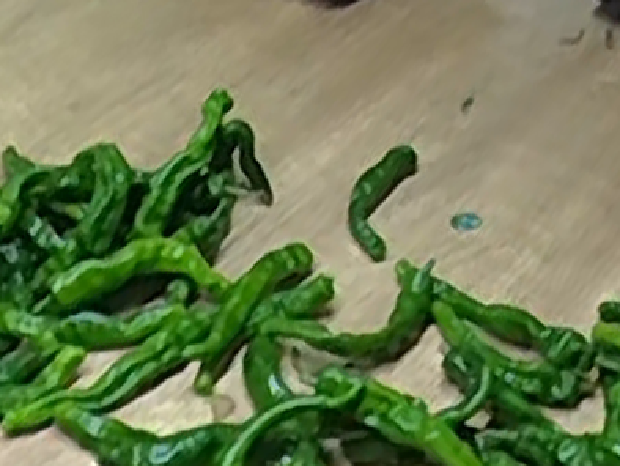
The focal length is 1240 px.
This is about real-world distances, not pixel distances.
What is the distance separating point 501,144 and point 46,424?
420 mm

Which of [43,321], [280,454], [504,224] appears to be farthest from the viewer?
[504,224]

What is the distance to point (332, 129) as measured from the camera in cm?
97.4

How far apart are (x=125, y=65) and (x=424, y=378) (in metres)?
0.408

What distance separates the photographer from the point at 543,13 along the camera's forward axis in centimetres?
117.8

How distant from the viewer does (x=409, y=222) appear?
2.936 ft

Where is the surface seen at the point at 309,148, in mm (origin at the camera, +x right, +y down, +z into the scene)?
(0, -65, 950)

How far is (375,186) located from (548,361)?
199 mm

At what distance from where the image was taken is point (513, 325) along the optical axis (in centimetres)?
78.5

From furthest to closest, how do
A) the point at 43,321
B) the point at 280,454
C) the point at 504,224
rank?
the point at 504,224, the point at 43,321, the point at 280,454

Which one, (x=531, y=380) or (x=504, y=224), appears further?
(x=504, y=224)

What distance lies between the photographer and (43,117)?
0.979 meters

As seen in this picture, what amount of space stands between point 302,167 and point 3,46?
300 millimetres

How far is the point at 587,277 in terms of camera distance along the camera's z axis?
33.78 inches

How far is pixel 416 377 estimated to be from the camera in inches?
30.88

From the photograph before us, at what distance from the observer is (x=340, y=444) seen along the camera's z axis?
0.718 metres

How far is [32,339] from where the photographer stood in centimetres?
76.3

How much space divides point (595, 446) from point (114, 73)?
536 mm

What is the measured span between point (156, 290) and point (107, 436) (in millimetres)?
117

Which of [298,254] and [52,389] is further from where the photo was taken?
[298,254]

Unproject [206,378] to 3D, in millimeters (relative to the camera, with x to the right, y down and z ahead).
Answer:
(-61, 86, 757)

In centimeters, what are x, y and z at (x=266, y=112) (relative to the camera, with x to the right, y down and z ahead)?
(-3.4, -9.6, 98.4)

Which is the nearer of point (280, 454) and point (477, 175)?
point (280, 454)
